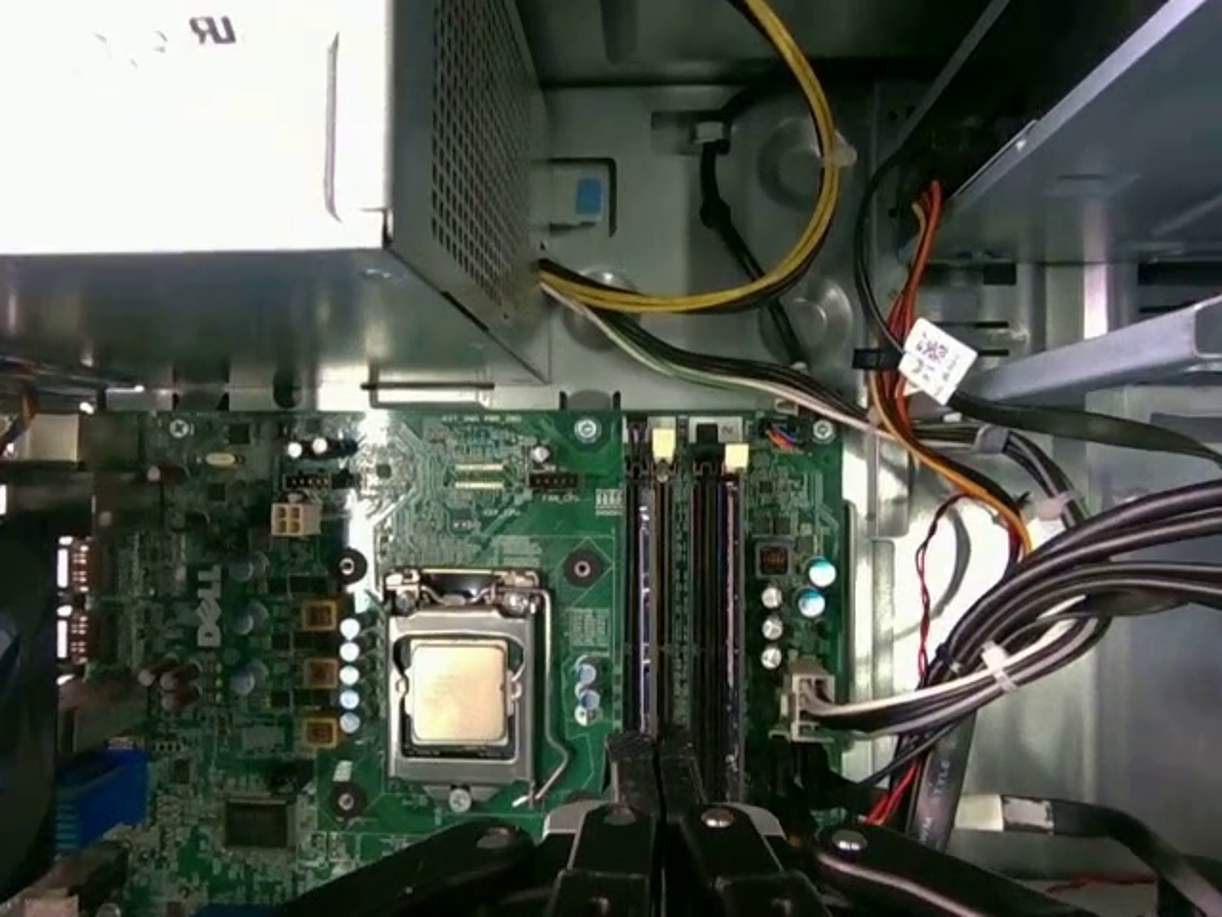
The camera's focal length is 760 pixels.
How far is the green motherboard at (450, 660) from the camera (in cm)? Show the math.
True span ~ 24.3 cm
Endpoints: (86, 666), (846, 654)
Span in pixels = sqrt((846 - 86)**2 + (666 - 654)**2) = 760 px
Distance from the camera = focal length * true span / span in pixels = 760 * 24.3 / 760 = 24.3 cm
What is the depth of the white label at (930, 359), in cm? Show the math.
True span ~ 1.3 cm
Endpoints: (906, 344), (961, 379)
Span in pixels = sqrt((961 - 906)**2 + (379 - 344)**2) = 65 px
Distance from the camera = focal length * true span / span in pixels = 760 * 1.3 / 65 = 15.2 cm
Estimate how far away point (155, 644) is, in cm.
24.4
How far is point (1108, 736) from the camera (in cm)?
24.4
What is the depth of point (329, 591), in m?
0.240
